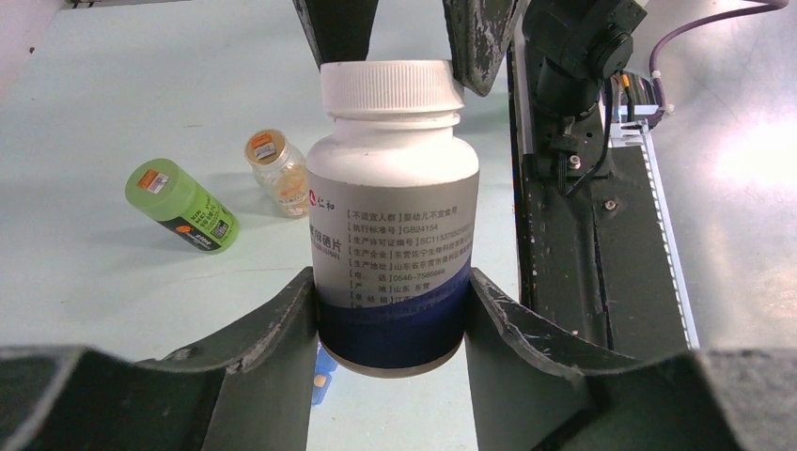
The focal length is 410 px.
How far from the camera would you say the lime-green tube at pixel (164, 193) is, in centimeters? 33.6 centimeters
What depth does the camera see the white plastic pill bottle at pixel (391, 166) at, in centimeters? 9.8 centimeters
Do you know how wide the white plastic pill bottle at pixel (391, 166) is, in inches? 1.8 inches
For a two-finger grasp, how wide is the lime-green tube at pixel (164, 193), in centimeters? 4.9 centimeters
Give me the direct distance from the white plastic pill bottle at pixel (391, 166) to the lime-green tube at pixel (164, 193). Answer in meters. 0.309 meters
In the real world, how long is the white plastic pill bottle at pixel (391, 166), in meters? 0.086 meters
